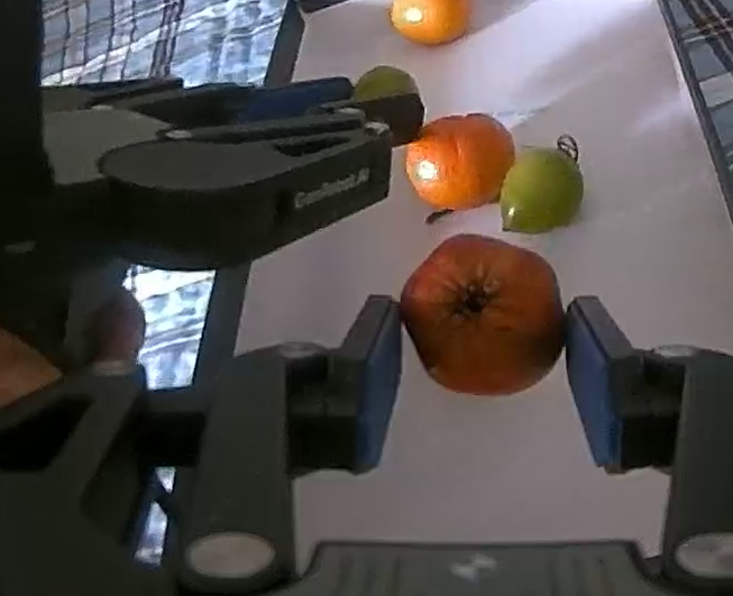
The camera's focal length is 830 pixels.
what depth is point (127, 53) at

~532 millimetres

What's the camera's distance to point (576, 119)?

~318 millimetres

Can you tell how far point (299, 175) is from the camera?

~200 millimetres

